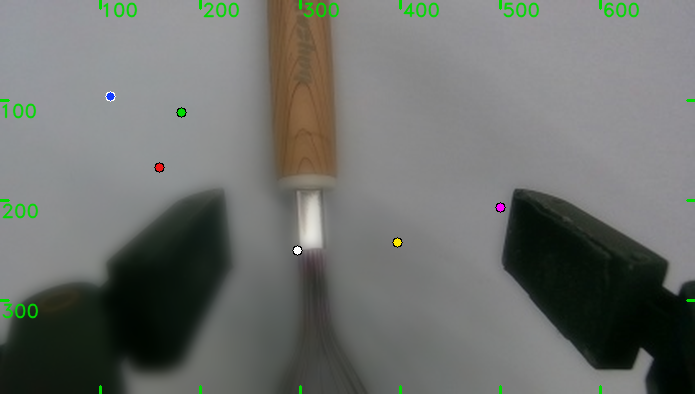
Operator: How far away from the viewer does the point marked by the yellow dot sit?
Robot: 14.2 centimeters
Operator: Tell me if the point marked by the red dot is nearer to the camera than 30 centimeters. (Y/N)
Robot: Y
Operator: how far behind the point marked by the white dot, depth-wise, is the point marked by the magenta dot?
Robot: 2.7 centimeters
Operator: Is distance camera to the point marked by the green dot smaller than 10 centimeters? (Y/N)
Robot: N
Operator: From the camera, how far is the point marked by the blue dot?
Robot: 13.0 centimeters
